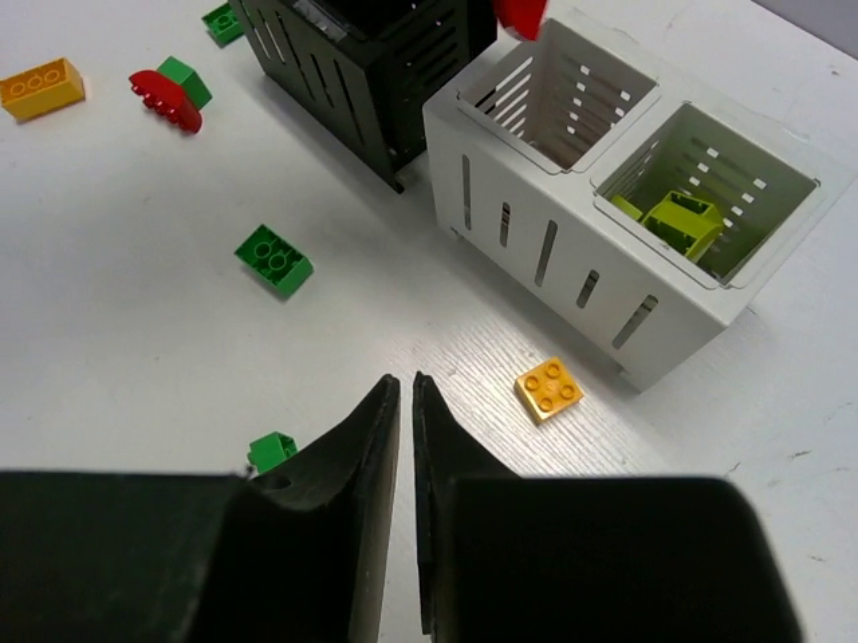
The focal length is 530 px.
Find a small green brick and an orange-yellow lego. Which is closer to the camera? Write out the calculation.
Small green brick: pixel (266, 253), depth ≈ 39.8 cm
Orange-yellow lego: pixel (51, 86), depth ≈ 46.4 cm
Depths: 39.8 < 46.4
Closer to the camera: small green brick
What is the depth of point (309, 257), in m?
0.406
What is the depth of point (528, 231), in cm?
29.7
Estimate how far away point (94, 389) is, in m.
0.387
